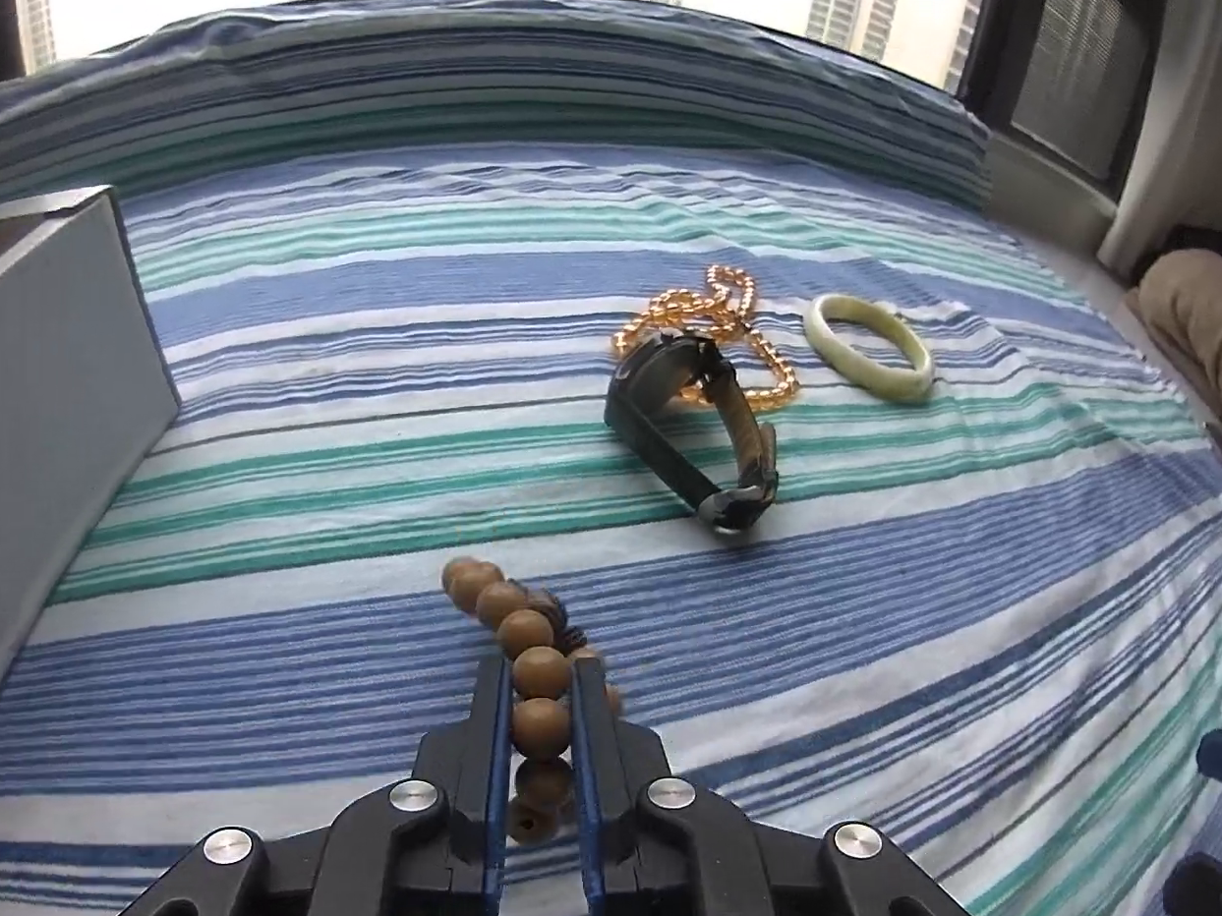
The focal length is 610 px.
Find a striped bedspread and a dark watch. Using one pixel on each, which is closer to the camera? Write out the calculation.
Striped bedspread: pixel (990, 618), depth ≈ 18.2 cm
Dark watch: pixel (673, 361), depth ≈ 21.1 cm
Compare the depths: 18.2 < 21.1
Closer: striped bedspread
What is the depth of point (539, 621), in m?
0.124
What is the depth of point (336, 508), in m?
0.192
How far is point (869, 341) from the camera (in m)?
0.287
